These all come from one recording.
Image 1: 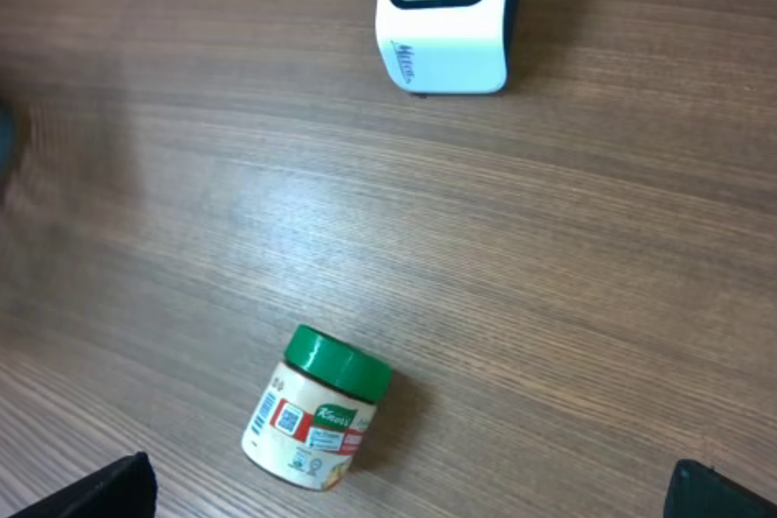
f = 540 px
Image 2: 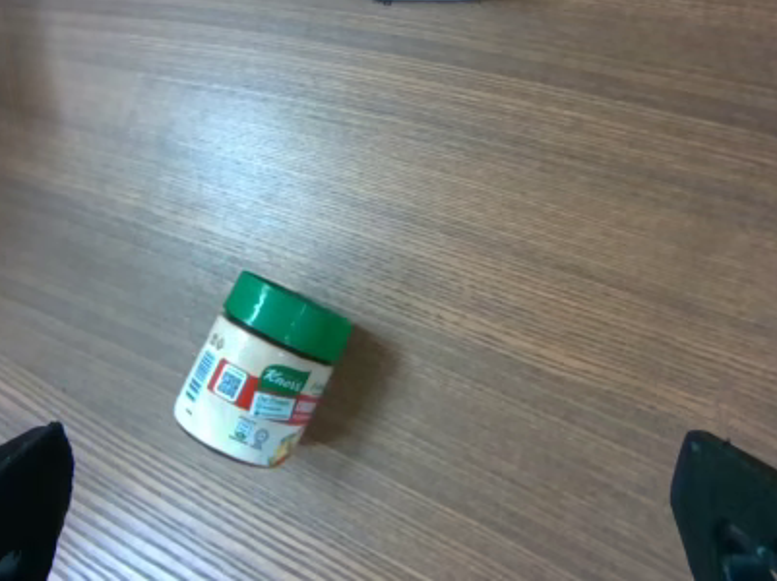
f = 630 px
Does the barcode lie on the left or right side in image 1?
left
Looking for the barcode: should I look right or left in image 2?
left
